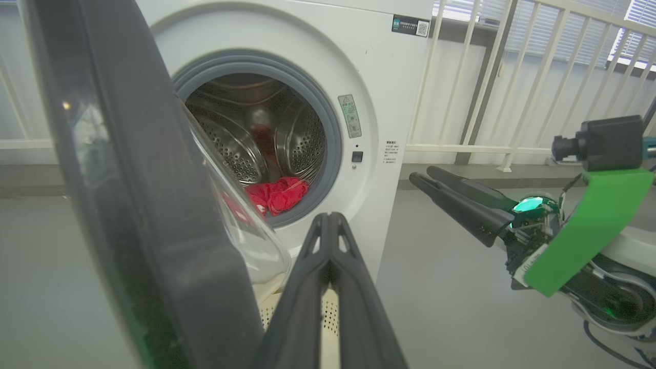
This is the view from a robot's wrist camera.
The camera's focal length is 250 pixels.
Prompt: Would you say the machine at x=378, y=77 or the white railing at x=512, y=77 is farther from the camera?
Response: The white railing is the more distant one.

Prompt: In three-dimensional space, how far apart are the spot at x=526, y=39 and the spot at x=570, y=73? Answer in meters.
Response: Just about 0.5 meters.

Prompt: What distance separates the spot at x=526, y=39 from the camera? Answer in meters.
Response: 1.4 meters.

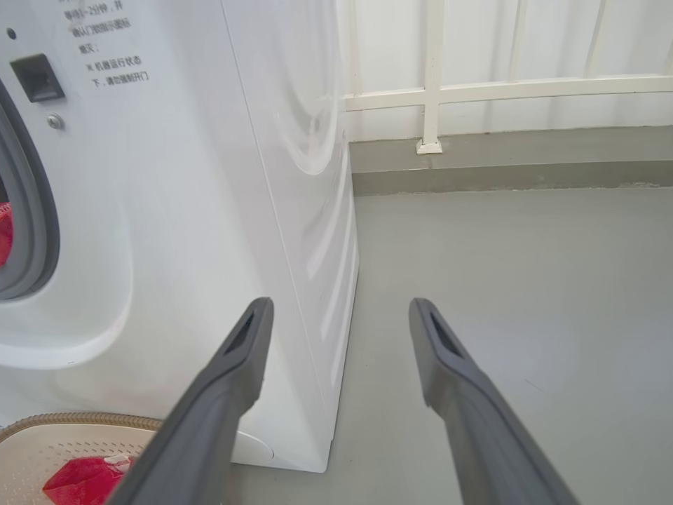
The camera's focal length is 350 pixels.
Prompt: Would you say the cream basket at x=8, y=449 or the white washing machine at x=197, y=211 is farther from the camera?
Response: The cream basket is the more distant one.

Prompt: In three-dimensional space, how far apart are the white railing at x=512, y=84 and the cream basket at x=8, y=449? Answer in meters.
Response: Just about 1.3 meters.

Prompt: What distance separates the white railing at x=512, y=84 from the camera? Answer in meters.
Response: 1.0 meters.

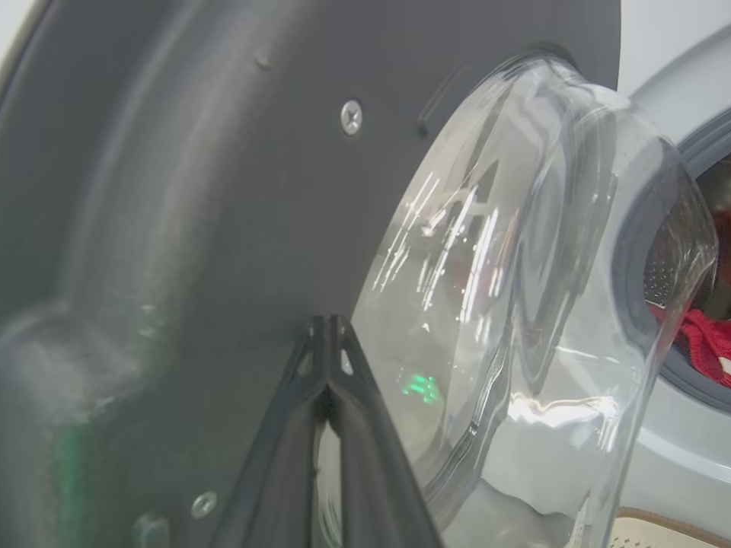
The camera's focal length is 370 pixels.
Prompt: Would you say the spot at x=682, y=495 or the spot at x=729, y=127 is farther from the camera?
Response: The spot at x=682, y=495 is the more distant one.

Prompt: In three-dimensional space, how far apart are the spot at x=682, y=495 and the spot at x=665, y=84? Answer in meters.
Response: Just about 0.5 meters.

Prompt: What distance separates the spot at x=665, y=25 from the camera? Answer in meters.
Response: 0.3 meters.

